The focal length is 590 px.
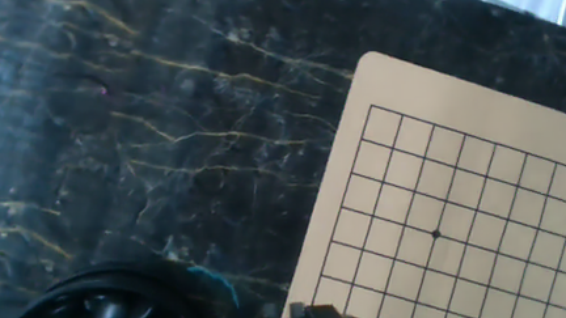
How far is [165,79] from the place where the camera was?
0.380 meters

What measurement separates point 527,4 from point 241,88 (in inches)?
8.07

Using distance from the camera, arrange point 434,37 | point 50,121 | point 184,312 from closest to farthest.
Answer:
point 184,312 < point 50,121 < point 434,37

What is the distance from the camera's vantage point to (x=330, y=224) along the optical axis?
1.289 ft

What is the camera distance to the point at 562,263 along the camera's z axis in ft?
1.346

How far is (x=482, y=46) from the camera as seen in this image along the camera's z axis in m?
0.402

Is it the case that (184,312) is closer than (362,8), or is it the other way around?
(184,312)

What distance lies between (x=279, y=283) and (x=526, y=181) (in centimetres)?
18.3

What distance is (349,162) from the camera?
393mm

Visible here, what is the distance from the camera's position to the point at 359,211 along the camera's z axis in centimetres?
39.5

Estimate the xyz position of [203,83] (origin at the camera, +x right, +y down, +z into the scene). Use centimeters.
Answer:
(-5.1, -4.9, 38.2)

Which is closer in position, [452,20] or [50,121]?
[50,121]

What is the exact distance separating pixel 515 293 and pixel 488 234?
4.5 cm

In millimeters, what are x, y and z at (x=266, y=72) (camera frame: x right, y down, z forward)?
(-11, -57, 386)

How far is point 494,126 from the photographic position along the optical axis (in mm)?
403

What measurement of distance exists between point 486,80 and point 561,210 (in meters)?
0.104

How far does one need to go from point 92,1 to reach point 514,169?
0.300 m

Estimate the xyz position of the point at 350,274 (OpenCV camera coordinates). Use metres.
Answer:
(0.045, 0.077, 0.395)

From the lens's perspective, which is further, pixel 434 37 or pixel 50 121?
pixel 434 37

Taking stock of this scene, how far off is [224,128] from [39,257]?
14.0cm

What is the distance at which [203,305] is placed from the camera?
15.19 inches

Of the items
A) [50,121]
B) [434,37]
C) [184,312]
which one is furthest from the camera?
[434,37]

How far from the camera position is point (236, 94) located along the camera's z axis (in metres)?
0.385
